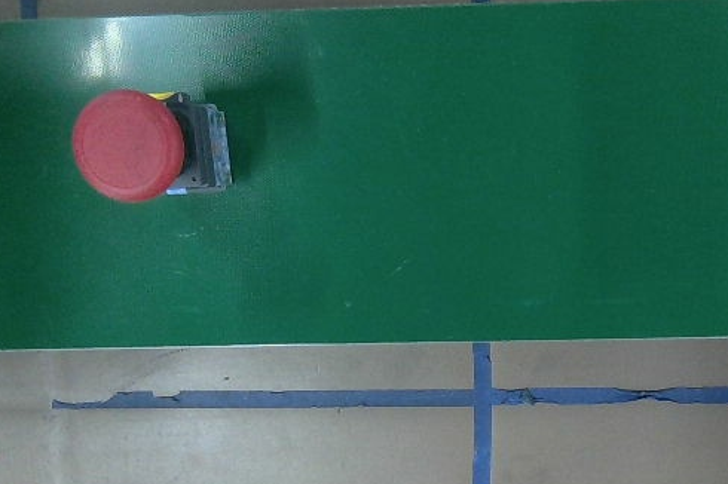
Wider than 9cm? I mean the red-capped button at (128, 137). Return JSON.
=> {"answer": false}
Please tell me the depth of the red-capped button at (128, 137) as seen from the camera. (Unit: cm) Return JSON.
=> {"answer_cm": 24.5}
